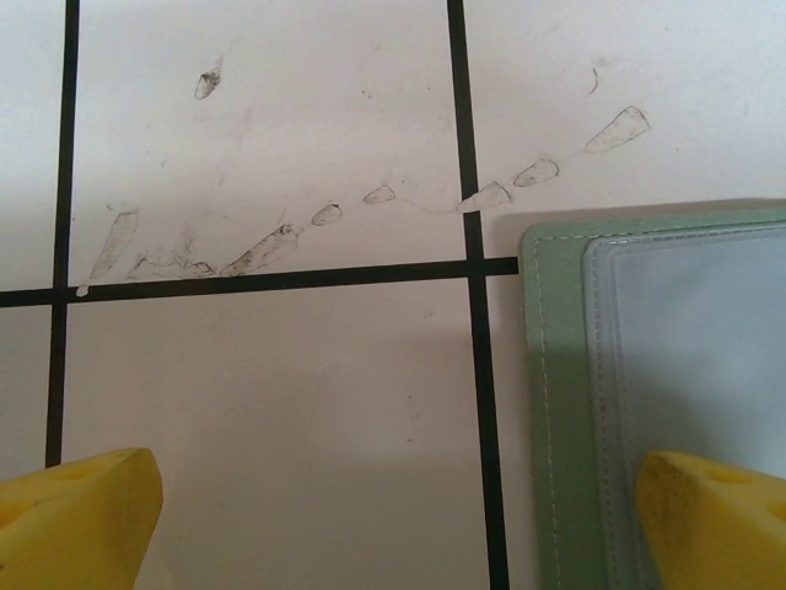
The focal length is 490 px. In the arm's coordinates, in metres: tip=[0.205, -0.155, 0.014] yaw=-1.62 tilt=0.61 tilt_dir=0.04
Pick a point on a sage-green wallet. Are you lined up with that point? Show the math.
Sage-green wallet: pixel (656, 318)
Going straight down, the gripper lands at: (400, 464)
Offset right in the picture: about 0.054 m
Offset up in the picture: about 0.031 m
Picture right, in the arm's axes = (cos(yaw), sin(yaw)) = (cos(-1.62), sin(-1.62)) = (-0.049, -0.999)
Picture up, in the arm's axes = (-sin(yaw), cos(yaw)) = (0.999, -0.049)
Move = offset right * picture right + offset up * picture up = 0.054 * (-0.049, -0.999) + 0.031 * (0.999, -0.049) = (0.028, -0.055) m
New position = tip + move = (0.205, -0.155) + (0.028, -0.055) = (0.233, -0.210) m
Length of the move = sqrt(0.028^2 + (-0.055)^2) = 0.062 m
Lined up (within 0.02 m)? 0.062 >= 0.02, so no
